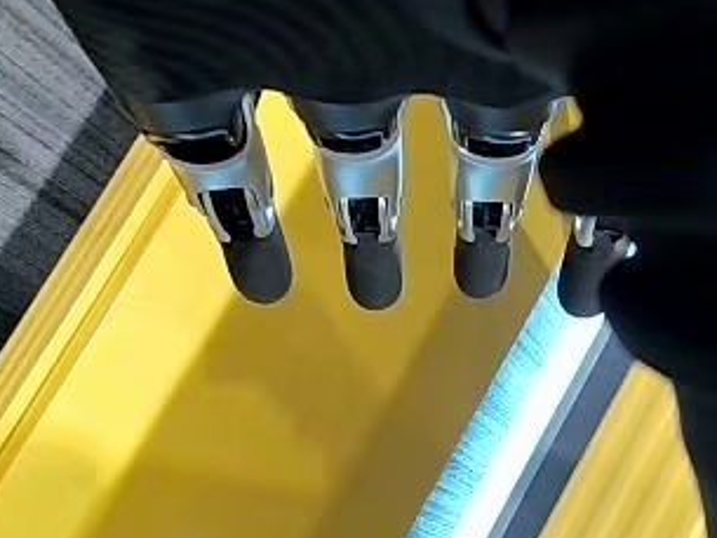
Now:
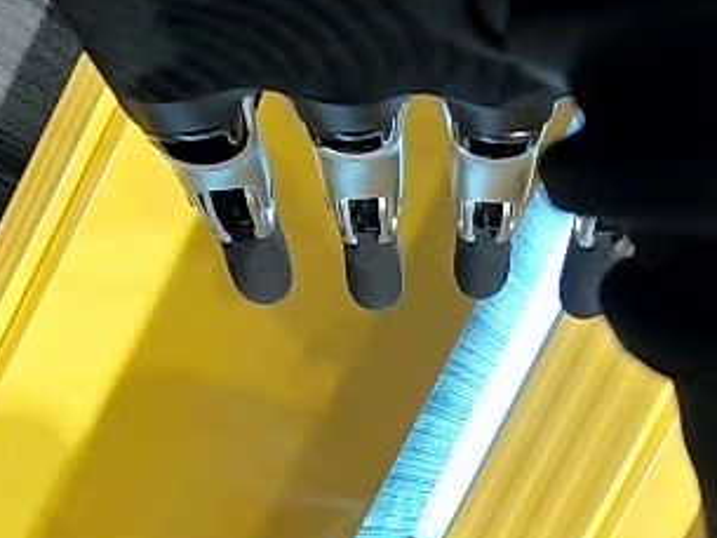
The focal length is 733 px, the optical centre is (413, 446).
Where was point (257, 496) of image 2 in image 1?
out of view
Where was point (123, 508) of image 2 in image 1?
out of view
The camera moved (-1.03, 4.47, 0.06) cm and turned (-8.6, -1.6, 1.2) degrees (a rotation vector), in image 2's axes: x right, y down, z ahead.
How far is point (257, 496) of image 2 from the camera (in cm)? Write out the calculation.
Same point in image 1: out of view, so can't triangulate
Estimated depth ≈ 58.0 cm
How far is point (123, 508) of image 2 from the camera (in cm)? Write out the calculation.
Same point in image 1: out of view, so can't triangulate
Estimated depth ≈ 47.5 cm
